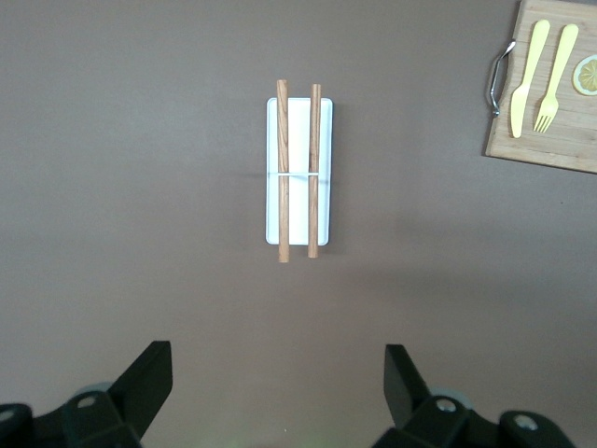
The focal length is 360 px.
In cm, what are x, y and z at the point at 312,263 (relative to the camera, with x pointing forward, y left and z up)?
(62.9, -1.8, -6.2)

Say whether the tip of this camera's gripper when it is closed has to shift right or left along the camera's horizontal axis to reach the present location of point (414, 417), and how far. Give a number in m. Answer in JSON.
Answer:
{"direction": "right", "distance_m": 0.043}

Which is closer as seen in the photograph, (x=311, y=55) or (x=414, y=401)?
(x=414, y=401)

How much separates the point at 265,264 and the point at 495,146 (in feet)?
1.405

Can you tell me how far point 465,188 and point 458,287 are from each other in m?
0.173

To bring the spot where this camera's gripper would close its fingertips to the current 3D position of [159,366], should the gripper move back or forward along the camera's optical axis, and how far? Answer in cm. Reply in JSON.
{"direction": "back", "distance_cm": 2.6}

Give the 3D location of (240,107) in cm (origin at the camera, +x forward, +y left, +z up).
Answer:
(59.3, 10.1, 19.8)

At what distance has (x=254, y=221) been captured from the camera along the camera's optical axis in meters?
0.621

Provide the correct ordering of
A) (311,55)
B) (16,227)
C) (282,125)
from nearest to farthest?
(282,125)
(311,55)
(16,227)

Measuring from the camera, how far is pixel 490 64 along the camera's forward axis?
0.573 meters

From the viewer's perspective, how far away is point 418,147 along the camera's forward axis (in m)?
0.595

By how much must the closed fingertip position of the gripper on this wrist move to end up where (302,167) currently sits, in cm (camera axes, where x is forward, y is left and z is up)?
(37.5, -1.2, 15.2)

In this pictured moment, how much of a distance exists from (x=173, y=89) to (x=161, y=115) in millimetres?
46

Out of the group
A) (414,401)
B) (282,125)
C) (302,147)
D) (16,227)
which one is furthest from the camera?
(16,227)

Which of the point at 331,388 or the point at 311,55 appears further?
the point at 331,388

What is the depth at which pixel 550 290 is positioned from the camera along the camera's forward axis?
2.044 ft

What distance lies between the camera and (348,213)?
24.18 inches

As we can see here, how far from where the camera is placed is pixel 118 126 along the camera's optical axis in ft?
1.977

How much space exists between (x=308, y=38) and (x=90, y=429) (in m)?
0.601

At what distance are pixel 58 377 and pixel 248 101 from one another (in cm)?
61.8

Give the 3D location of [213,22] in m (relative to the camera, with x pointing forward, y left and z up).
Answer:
(0.575, 0.141, 0.328)

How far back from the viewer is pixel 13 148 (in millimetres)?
612

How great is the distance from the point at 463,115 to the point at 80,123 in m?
0.635

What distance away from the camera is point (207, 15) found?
57.3 cm

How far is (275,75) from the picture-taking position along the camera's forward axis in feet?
1.917

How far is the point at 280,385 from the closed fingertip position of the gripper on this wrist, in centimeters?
54.9

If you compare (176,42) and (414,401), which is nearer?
(414,401)
